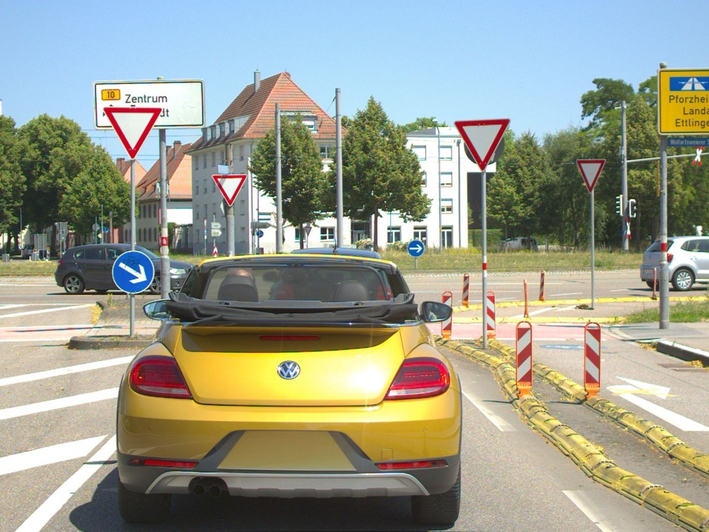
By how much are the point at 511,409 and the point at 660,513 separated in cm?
537

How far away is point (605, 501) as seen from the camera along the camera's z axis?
899cm

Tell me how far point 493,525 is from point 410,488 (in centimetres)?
116

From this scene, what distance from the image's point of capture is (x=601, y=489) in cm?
940

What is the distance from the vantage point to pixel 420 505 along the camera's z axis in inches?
284

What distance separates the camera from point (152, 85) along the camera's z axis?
25.4 metres

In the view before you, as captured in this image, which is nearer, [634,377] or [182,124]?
[634,377]

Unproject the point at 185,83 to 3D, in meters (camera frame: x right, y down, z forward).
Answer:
(-2.84, -3.05, 25.47)

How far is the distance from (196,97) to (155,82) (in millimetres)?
732

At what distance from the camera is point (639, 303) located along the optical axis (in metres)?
34.4

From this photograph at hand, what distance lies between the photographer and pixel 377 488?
719cm

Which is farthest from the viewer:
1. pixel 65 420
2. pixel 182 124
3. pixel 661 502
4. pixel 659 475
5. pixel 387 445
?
pixel 182 124

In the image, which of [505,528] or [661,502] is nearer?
[505,528]

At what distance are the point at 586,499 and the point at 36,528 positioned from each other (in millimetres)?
3267

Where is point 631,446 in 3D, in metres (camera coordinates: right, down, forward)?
(2.11, 1.36, 11.57)

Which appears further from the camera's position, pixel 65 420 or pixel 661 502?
pixel 65 420

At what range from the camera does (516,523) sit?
8.26 meters

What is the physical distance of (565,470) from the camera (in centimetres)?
1026

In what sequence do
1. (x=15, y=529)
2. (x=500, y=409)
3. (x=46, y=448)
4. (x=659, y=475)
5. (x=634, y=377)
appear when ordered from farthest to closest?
(x=634, y=377)
(x=500, y=409)
(x=46, y=448)
(x=659, y=475)
(x=15, y=529)

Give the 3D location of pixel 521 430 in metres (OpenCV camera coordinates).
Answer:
(1.37, 1.34, 12.49)

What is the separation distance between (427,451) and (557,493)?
7.45 feet

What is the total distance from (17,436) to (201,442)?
5203 millimetres

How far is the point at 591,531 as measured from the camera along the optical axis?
805 centimetres
